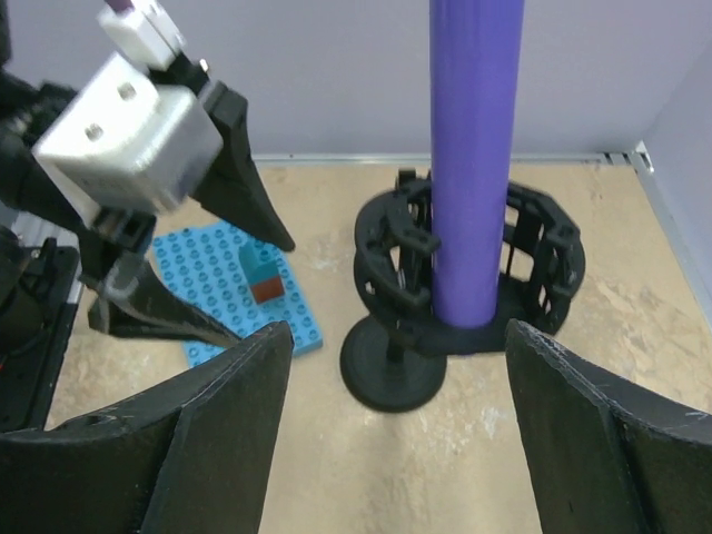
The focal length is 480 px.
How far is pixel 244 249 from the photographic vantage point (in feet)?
1.57

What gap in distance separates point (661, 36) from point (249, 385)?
0.68m

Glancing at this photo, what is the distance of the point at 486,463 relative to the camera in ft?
1.47

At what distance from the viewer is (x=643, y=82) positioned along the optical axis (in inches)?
24.48

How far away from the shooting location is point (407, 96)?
2.067ft

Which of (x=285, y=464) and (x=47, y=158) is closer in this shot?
(x=47, y=158)

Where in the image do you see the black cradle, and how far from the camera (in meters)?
(455, 337), 0.217 meters

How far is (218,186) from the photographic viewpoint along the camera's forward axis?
297 millimetres

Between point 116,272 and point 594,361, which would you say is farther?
point 594,361

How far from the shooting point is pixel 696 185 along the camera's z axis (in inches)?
23.29

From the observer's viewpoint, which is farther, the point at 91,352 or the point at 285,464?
the point at 91,352

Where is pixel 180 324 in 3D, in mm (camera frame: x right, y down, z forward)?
(-91, 30, 261)

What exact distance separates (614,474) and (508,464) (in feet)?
1.37

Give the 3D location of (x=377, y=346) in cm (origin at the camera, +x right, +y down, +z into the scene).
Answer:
(2.3, 8.2, 49.5)

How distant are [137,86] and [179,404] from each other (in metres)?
0.13

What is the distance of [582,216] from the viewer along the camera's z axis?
2.007 ft

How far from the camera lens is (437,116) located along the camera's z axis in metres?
0.18

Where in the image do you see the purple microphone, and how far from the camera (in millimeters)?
(475,156), 182 millimeters

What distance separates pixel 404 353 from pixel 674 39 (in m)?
0.52
